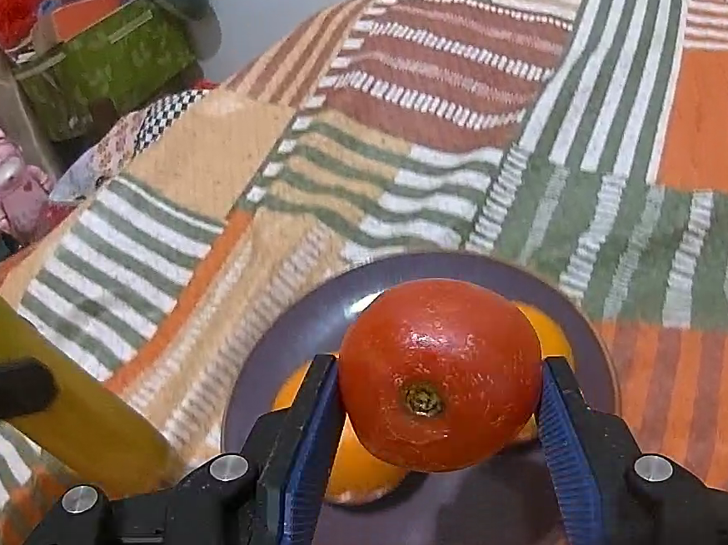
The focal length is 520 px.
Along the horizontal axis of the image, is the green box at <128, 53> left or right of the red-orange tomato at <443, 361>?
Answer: left
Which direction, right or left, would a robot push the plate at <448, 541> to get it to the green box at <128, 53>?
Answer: left
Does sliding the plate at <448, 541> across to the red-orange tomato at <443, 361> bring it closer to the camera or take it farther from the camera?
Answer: closer
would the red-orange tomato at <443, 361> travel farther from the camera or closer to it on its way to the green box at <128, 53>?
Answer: farther
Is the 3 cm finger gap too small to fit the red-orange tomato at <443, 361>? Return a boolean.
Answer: True
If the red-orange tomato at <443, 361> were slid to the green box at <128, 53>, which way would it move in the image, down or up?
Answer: up
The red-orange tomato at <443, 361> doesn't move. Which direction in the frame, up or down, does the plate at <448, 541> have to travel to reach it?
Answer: up
